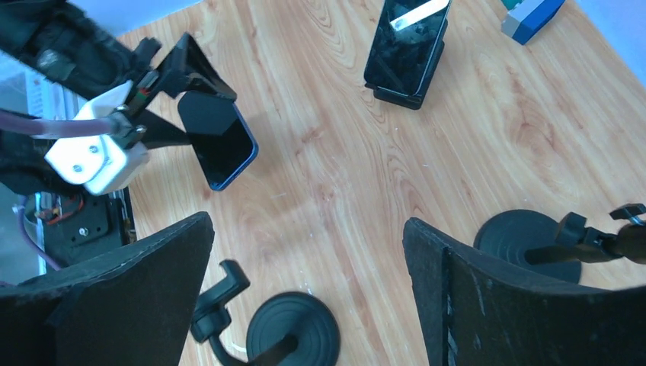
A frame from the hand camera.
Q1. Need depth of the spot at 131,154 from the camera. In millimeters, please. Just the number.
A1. 215

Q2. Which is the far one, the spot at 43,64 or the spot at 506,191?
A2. spot at 506,191

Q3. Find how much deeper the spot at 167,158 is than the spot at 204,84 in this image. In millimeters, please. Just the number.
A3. 194

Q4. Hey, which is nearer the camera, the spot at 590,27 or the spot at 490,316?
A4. spot at 490,316

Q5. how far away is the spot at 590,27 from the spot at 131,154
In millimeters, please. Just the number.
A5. 585

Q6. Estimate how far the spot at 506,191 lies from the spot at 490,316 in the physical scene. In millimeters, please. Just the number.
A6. 387

